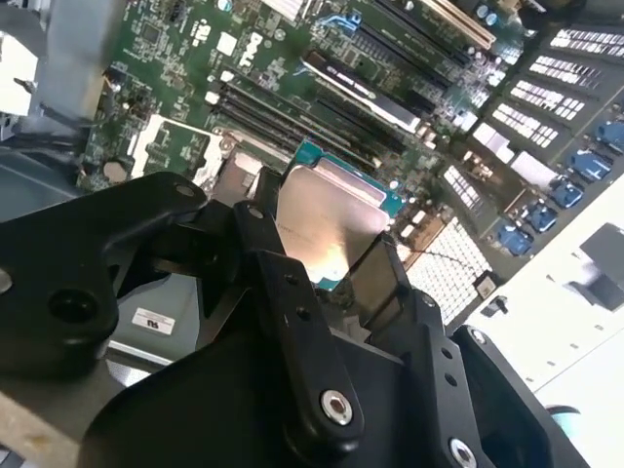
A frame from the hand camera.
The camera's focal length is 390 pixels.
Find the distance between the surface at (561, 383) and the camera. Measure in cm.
56.0 cm
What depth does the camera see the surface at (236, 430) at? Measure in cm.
6.0 cm
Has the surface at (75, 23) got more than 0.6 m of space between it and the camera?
No
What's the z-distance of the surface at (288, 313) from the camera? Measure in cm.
7.6 cm
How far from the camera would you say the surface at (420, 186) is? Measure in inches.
14.3 in
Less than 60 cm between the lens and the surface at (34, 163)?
Yes
